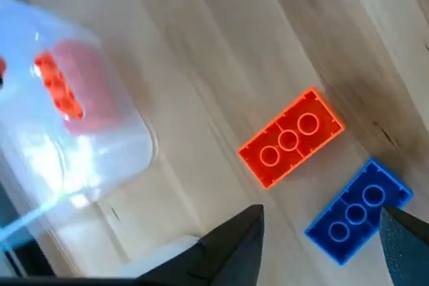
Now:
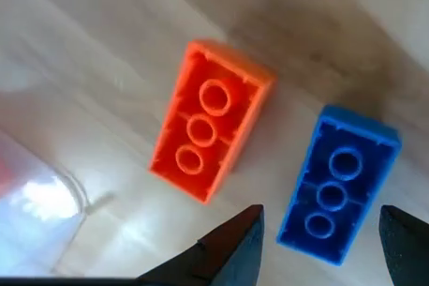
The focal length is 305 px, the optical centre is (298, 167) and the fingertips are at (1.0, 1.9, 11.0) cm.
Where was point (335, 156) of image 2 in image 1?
[370, 187]
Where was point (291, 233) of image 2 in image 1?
[317, 230]
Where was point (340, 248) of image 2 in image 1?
[346, 253]
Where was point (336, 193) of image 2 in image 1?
[357, 213]
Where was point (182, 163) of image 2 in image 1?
[263, 156]
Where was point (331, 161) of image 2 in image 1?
[364, 190]
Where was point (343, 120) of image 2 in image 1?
[382, 167]
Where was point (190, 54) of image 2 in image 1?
[306, 93]
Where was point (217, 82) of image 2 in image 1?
[314, 116]
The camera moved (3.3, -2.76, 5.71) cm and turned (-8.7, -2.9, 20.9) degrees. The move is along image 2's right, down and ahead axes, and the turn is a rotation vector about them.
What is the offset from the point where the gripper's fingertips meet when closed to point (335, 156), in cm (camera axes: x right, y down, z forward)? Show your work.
In image 1: (370, 187)
Lens distortion: small
Without the rotation = (370, 187) rotated by (8.7, 2.9, -20.9) degrees = (381, 111)
Parallax in x = 381 - 335 = 46 px
Pixels from centre = 381 - 298 = 83 px
Depth = (focal length · move right - pixels from centre · move ahead) / parallax = (305 · 3.3 - 83 · 5.71) / 46 = (1006.5 - 473.93) / 46 = 532.57 / 46 = 11.6 cm
Right of the camera = (x - centre x) · depth / focal length = (335 - 298) · 11.6 / 305 = 1.4 cm
Down from the camera = (y - centre y) · depth / focal length = (156 - 167) · 11.6 / 305 = -0.4 cm
Offset = (right, down, depth) - fingertips = (1.4, -0.4, 11.6) - (1.0, 1.9, 11.0) = (0.4, -2.3, 0.6) cm
Would the fingertips close on that exact spot? no
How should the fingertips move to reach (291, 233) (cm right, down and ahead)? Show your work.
In image 1: (317, 230)
Lens distortion: small
Without the rotation = (317, 230) rotated by (8.7, 2.9, -20.9) degrees = (345, 171)
Parallax in y = 171 - 233 = -62 px
Pixels from centre = 171 - 167 = 4 px
Depth = (focal length · move down - pixels from centre · move ahead) / parallax = (305 · (-2.76) - 4 · 5.71) / (-62) = (-841.8 - 22.84) / (-62) = -864.64 / (-62) = 13.9 cm
Right of the camera = (x - centre x) · depth / focal length = (291 - 298) · 13.9 / 305 = -0.3 cm
Down from the camera = (y - centre y) · depth / focal length = (233 - 167) · 13.9 / 305 = 3.0 cm
Offset = (right, down, depth) - fingertips = (-0.3, 3.0, 13.9) - (1.0, 1.9, 11.0) = (-1.3, 1.1, 2.9) cm
Would the fingertips close on that exact spot? no
